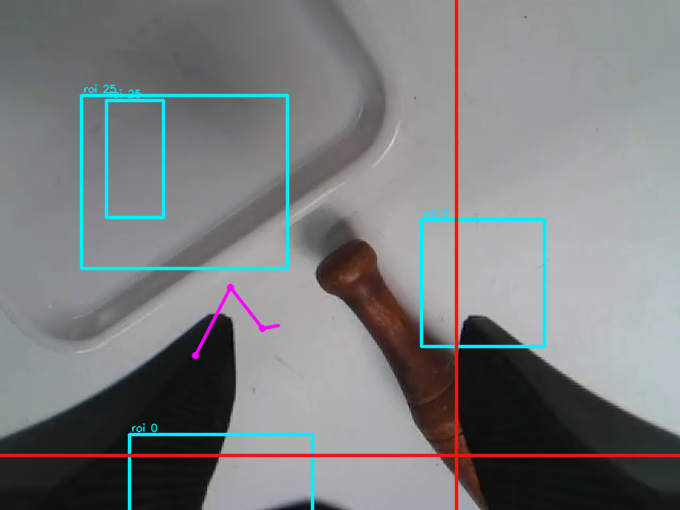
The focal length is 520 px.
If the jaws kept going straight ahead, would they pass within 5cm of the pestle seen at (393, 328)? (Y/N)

Y

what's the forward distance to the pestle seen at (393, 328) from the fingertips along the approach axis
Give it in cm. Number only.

7.2

